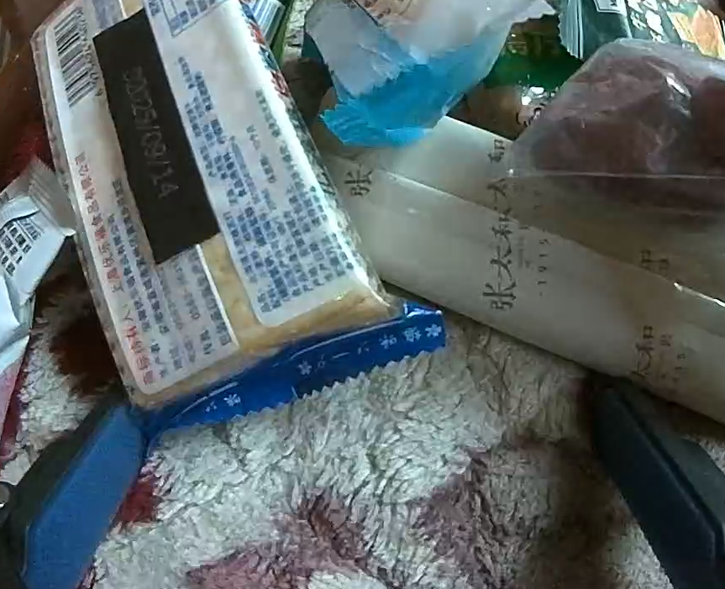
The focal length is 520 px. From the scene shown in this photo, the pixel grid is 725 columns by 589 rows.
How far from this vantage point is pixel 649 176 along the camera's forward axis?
80mm

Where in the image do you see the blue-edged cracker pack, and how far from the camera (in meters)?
(201, 172), 0.091 meters

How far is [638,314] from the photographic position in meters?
0.10

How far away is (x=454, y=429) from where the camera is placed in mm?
105

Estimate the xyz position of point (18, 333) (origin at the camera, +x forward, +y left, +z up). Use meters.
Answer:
(0.101, 0.079, -0.011)

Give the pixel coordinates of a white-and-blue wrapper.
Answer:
(403, 44)

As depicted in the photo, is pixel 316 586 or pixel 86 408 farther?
pixel 86 408

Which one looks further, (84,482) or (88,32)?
(88,32)

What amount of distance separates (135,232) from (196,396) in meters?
0.03

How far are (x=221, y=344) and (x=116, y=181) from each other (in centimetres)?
4.1

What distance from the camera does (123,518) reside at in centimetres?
9.5

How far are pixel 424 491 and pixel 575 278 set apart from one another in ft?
0.17

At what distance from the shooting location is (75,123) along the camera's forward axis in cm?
9.9

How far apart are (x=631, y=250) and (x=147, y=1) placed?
0.12 metres

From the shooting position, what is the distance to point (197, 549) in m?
0.09

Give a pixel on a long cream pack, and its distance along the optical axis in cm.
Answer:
(554,248), 10.0 cm

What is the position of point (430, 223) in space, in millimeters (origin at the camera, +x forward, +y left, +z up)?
(108, -14, 15)

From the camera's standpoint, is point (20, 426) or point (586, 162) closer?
point (586, 162)

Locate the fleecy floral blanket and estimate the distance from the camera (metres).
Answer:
(378, 574), 0.090 metres

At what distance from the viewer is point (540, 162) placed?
9.2cm

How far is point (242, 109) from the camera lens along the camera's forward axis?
0.09m
